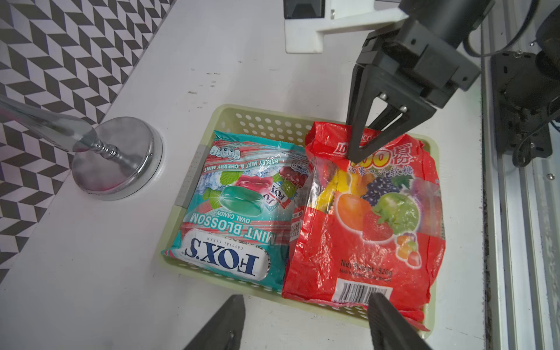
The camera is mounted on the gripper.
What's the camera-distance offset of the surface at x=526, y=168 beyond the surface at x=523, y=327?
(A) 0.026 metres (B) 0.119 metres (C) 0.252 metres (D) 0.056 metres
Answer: D
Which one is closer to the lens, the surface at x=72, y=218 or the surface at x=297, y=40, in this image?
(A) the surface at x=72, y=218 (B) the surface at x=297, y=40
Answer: B
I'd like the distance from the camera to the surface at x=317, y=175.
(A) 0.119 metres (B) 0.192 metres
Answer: B
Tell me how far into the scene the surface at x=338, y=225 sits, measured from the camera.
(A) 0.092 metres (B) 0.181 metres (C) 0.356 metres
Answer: B
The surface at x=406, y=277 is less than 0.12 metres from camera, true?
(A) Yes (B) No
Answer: B
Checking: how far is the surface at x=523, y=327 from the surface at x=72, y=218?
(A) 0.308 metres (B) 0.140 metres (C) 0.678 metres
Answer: C
